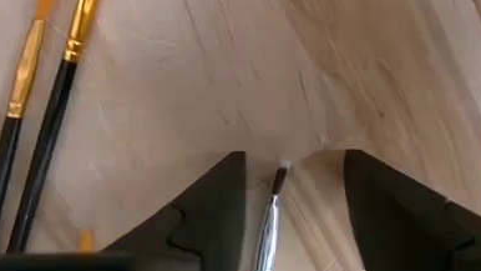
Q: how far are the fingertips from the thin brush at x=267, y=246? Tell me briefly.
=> Estimated at 1.1 inches.
